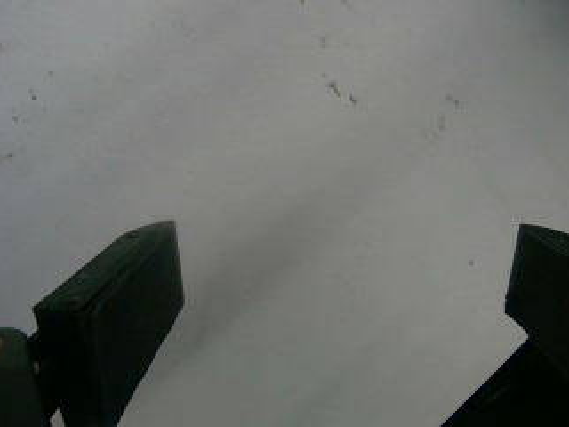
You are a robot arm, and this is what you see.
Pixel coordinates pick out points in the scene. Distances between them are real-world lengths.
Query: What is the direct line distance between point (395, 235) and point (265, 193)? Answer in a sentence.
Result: Point (265, 193) lies at a distance from point (395, 235) of about 6.5 cm.
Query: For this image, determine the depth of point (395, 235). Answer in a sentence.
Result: In this image, the depth of point (395, 235) is roughly 18.2 cm.
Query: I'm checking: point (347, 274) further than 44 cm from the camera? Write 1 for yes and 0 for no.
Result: 0
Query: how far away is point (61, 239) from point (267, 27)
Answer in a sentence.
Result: Measured point to point, point (267, 27) and point (61, 239) are 12.5 cm apart.
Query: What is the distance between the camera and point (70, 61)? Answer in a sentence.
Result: Point (70, 61) has a depth from the camera of 16.0 cm.
